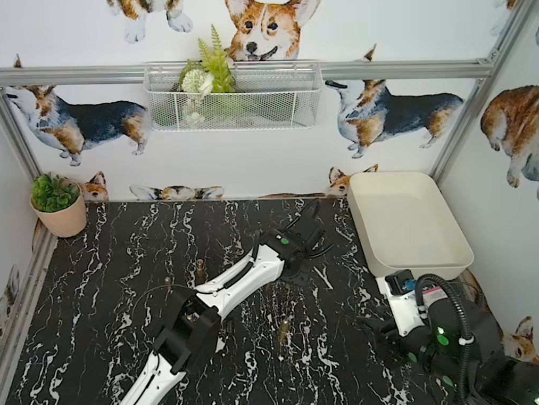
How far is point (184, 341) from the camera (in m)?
0.65
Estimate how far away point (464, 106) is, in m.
1.04
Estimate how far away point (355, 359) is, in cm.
91.8
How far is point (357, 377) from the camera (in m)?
0.89
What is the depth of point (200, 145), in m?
1.14
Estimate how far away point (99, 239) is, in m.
1.15
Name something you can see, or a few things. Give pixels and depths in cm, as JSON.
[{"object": "potted green plant", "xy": [58, 202], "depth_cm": 105.6}, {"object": "white wire basket", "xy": [216, 95], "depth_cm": 85.7}, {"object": "green fern with white flower", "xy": [215, 73], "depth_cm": 83.3}]
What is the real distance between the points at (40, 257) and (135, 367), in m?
0.47
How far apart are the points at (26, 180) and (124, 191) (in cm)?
27.8
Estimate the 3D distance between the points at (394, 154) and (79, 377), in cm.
102.8
